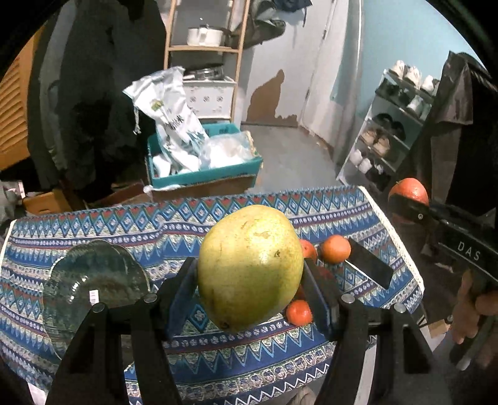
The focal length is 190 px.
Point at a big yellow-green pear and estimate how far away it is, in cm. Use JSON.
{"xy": [249, 269], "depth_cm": 8.5}
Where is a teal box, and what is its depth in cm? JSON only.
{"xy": [248, 168], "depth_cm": 59.8}
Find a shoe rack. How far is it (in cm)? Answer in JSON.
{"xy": [384, 104], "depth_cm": 82.8}
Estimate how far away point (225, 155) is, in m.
0.593
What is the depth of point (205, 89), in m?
0.613
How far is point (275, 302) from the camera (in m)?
0.088
